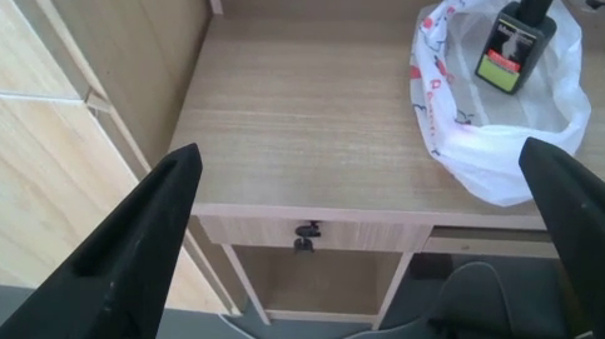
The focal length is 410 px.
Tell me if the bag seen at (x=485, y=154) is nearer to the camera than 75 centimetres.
Yes
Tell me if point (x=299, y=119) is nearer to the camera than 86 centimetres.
Yes
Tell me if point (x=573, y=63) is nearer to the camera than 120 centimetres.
Yes
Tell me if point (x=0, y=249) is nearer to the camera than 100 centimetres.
Yes
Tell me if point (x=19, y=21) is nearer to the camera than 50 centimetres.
Yes
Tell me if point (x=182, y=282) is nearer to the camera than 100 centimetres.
Yes
